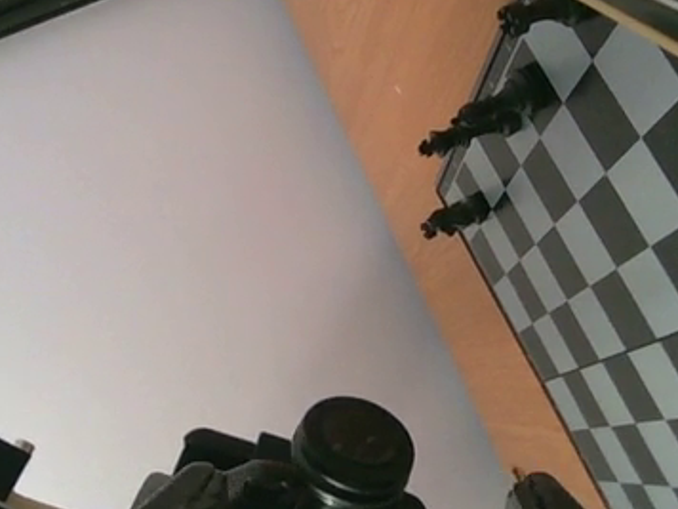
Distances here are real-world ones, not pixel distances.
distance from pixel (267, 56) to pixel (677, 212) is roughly 63.6 cm
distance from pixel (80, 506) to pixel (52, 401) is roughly 10.6 cm
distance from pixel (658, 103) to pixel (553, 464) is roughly 39.2 cm
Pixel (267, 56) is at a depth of 81.5 cm.
